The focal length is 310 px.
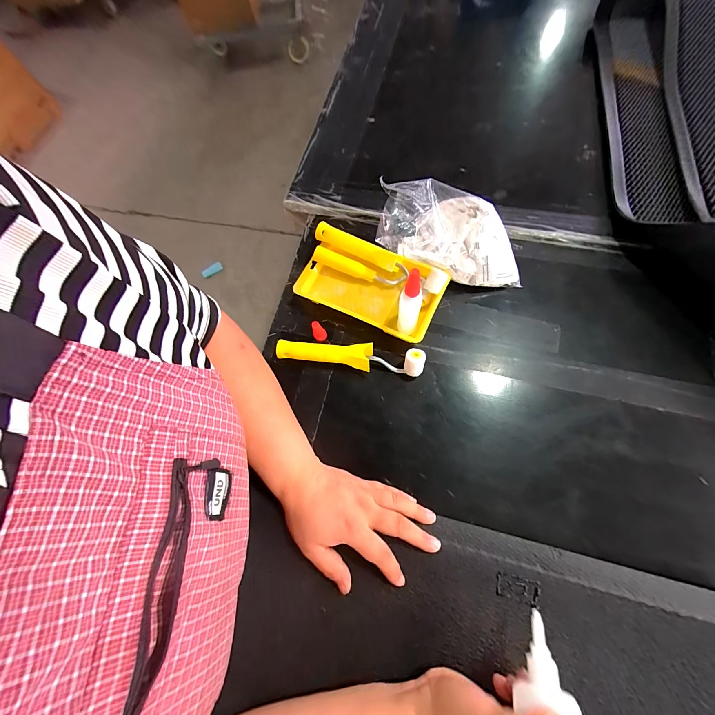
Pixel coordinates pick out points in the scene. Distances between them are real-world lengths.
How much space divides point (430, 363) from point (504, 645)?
0.305 metres

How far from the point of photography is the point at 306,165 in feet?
1.900

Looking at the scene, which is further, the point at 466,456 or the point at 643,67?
the point at 643,67

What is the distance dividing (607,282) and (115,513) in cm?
58.5

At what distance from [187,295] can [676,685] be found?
59.7 cm

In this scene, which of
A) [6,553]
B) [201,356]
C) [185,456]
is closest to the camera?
[6,553]

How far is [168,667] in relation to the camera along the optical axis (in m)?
0.185

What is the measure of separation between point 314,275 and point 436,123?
0.392m

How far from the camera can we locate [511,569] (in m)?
0.328

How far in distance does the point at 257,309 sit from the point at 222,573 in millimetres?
1433

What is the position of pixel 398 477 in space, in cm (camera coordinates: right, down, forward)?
(5.0, 14.8, 38.0)

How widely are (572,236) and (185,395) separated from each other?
56.4 centimetres

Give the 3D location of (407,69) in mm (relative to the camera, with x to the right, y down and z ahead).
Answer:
(103, -590, 633)

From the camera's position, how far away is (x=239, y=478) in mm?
275

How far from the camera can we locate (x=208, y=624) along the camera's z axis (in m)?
0.216

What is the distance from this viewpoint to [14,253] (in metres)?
0.156

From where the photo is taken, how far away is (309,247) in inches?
20.14

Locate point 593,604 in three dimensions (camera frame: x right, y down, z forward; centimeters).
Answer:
(23.8, 24.9, 31.1)

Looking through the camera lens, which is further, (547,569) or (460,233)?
(460,233)

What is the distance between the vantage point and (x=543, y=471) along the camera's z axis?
37.1 centimetres

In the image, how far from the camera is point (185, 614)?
19.8cm

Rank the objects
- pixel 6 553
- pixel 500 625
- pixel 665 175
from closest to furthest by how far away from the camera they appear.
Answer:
pixel 6 553 < pixel 500 625 < pixel 665 175
